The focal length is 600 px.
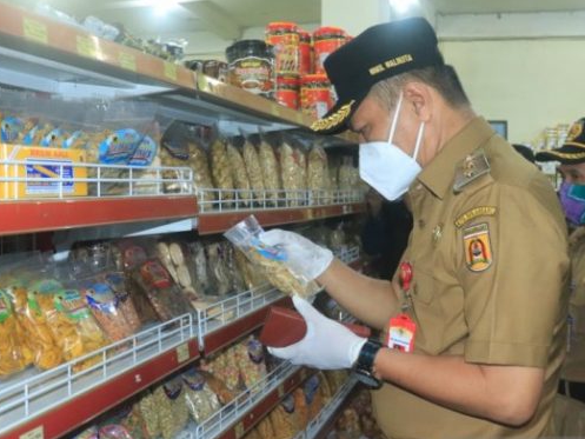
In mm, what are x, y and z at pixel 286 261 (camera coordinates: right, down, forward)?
(-20, 151, 2149)

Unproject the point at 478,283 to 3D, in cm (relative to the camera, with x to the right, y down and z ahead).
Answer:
(46, 16, 146)

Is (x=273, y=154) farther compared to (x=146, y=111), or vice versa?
(x=273, y=154)

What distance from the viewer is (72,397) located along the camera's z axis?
4.69ft

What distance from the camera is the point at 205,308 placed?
2.16 m

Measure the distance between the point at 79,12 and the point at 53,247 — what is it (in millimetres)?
8780

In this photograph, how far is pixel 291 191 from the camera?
287 centimetres

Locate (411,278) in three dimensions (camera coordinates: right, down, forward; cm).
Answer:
(36, 18, 181)

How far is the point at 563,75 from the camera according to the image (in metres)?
9.12

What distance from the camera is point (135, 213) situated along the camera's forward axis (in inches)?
63.3

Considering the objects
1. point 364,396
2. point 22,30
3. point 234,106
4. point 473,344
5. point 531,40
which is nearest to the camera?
point 22,30

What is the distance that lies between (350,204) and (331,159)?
540mm

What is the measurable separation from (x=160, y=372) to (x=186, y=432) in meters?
0.50

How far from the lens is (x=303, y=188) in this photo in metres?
3.11

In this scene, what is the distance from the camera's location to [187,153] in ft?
7.52

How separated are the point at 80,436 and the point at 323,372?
6.66 feet

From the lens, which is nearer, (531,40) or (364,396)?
(364,396)

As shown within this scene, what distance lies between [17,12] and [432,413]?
1.45m

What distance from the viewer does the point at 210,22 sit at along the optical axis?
1008 cm

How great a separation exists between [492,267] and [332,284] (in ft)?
2.86

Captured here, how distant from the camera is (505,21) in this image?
920 cm

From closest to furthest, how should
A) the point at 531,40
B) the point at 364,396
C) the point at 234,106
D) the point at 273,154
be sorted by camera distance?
1. the point at 234,106
2. the point at 273,154
3. the point at 364,396
4. the point at 531,40

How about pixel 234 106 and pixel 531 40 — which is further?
pixel 531 40
